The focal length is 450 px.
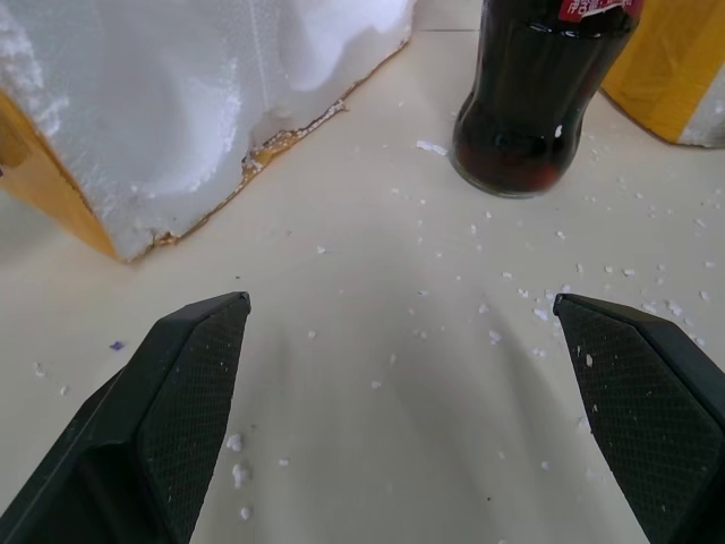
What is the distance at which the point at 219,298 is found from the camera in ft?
0.317

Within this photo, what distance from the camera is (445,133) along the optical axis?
0.234m

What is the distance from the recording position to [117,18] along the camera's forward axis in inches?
5.09

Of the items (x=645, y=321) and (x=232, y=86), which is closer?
(x=645, y=321)

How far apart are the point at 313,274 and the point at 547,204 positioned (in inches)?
4.40

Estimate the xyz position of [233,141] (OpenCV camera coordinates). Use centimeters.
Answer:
(-5.6, -5.8, 19.5)

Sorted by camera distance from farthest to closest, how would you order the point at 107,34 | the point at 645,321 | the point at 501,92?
1. the point at 501,92
2. the point at 107,34
3. the point at 645,321

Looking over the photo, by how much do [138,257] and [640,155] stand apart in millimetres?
244

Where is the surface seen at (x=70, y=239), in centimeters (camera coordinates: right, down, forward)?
(-11.7, -1.4, 17.8)

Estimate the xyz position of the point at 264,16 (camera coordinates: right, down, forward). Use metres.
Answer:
(-0.039, -0.104, 0.178)

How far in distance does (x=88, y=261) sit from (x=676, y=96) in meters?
0.279

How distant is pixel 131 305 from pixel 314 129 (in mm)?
127

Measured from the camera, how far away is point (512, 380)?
0.146 metres

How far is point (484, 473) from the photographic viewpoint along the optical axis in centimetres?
12.7

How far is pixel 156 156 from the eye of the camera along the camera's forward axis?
16.3cm

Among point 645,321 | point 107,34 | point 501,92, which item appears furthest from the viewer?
point 501,92

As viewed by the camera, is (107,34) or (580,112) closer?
(107,34)

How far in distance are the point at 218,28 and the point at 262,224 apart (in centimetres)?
7.5

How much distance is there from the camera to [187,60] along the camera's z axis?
0.515 feet

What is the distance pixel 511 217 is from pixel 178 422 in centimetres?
16.5

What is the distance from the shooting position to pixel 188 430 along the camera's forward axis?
0.070 metres

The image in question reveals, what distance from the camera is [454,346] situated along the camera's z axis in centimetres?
15.3

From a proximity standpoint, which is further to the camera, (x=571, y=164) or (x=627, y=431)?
(x=571, y=164)
